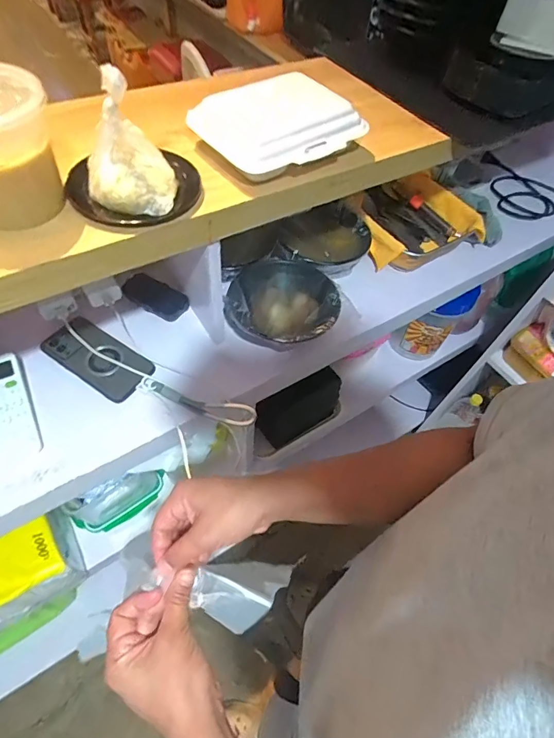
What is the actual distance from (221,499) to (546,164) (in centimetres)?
113.0

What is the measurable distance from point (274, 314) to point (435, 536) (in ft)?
1.39

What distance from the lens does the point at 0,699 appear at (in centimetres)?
95.3

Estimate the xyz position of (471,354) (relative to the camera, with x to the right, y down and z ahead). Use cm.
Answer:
(61.1, -4.4, 125.7)

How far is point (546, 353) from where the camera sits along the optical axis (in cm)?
98.5

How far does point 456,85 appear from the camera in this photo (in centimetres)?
64.7

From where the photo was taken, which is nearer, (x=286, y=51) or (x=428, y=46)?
(x=428, y=46)

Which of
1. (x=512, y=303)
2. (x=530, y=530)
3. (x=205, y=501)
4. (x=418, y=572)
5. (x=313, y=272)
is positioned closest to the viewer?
(x=530, y=530)

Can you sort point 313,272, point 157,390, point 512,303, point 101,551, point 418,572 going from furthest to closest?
point 512,303 → point 101,551 → point 313,272 → point 157,390 → point 418,572

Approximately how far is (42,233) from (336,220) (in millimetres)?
483

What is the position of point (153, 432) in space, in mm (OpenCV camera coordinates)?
(-168, 86, 546)

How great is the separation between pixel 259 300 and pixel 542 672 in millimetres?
528

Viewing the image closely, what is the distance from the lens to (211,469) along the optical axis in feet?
2.82

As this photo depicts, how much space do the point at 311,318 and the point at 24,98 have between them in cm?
40.2

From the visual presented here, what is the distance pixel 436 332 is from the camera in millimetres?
999

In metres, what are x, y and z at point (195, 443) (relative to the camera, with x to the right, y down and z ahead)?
(-0.151, 0.138, 0.741)

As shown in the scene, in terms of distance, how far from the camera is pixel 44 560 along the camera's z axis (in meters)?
0.66

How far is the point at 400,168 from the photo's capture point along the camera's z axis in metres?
0.56

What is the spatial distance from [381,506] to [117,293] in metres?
0.50

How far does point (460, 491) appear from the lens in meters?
0.27

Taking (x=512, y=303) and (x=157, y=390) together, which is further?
(x=512, y=303)

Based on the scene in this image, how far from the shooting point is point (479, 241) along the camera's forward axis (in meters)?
0.80

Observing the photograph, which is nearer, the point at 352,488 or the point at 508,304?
the point at 352,488
